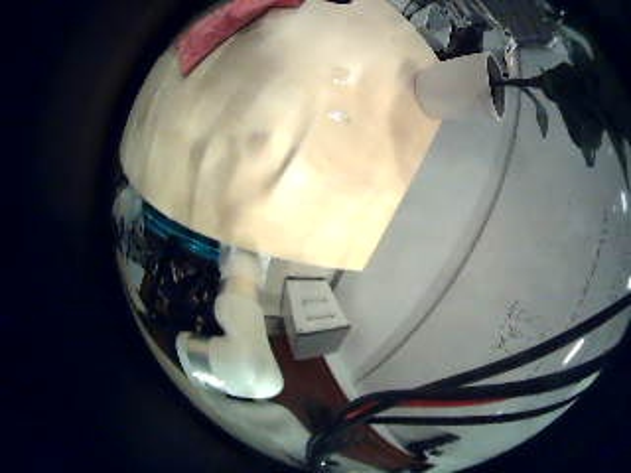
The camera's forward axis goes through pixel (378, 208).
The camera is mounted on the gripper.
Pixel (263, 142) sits 0.213 m from the camera.
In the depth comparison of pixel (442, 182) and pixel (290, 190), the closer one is pixel (290, 190).
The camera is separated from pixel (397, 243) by 0.947 m.
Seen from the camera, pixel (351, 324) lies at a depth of 0.981 m.
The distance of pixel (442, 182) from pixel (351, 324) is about 1.249 m.
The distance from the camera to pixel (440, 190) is 0.847 m.
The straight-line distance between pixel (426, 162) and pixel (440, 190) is 0.241 m.
